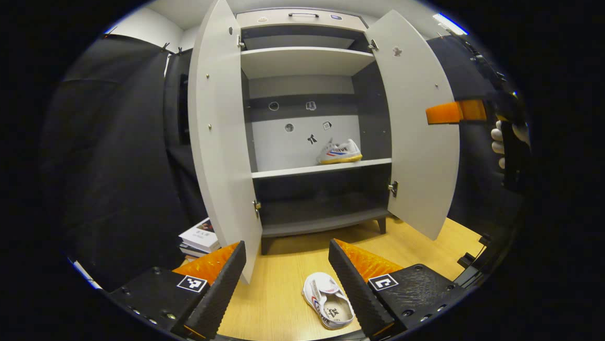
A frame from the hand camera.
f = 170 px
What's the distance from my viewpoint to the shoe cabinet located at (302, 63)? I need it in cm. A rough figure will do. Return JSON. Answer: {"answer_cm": 51}
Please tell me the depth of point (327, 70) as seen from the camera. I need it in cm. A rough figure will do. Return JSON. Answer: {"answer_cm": 58}
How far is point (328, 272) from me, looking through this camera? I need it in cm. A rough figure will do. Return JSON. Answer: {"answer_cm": 38}
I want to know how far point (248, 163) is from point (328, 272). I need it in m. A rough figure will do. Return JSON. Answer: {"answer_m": 0.41}
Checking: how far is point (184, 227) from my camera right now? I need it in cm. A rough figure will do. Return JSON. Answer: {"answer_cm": 77}
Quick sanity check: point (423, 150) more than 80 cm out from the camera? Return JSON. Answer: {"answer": false}
